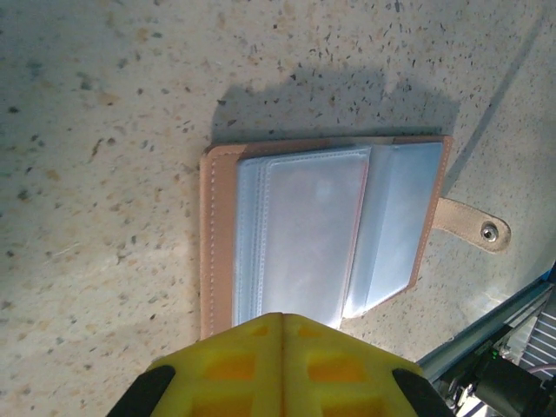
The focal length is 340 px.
The distance from the camera to the point at (115, 338) is 11.5 cm.
Between the point at (529, 324) and the point at (395, 33), the distance is 68.0 cm.
The camera is separated from the aluminium rail seen at (486, 334) by 44.4 cm.
